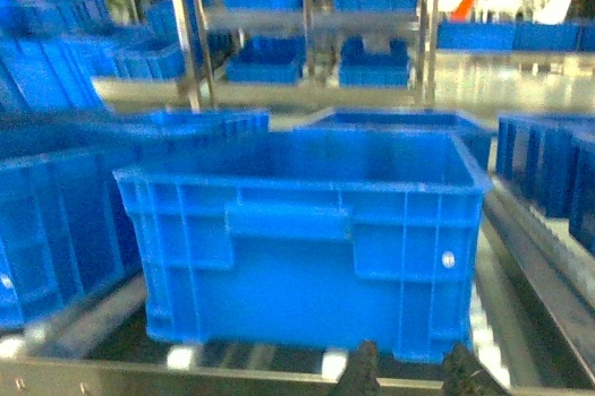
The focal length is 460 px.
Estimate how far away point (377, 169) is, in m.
0.78
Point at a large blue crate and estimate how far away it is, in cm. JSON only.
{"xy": [314, 238], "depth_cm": 36.3}
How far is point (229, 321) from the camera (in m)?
0.43
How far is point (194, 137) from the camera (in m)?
0.72
